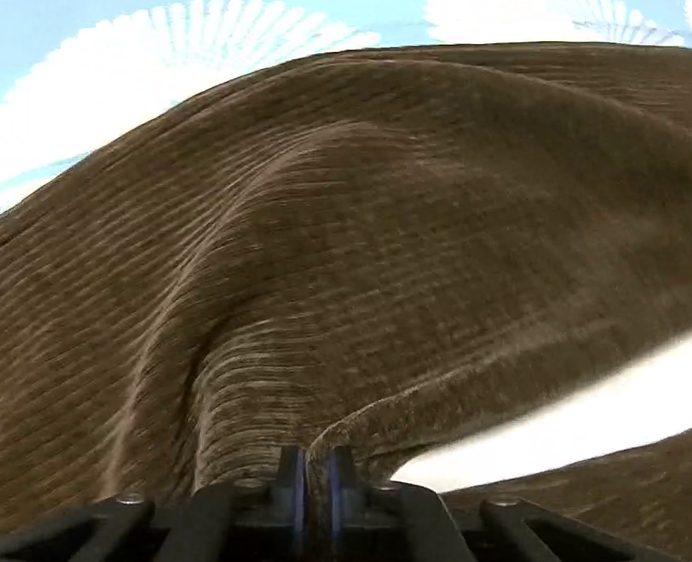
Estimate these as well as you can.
distance camera to pixel (628, 222):
0.23 m.
pixel (494, 414)-pixel (258, 101) closer to camera:
Pixel (494, 414).
depth at pixel (27, 232):
0.22 m.
camera distance pixel (368, 6) minus pixel (171, 208):
0.14 m.
depth at pixel (486, 6):
0.37 m.
est. distance pixel (628, 222) to pixel (486, 6):
0.23 m.
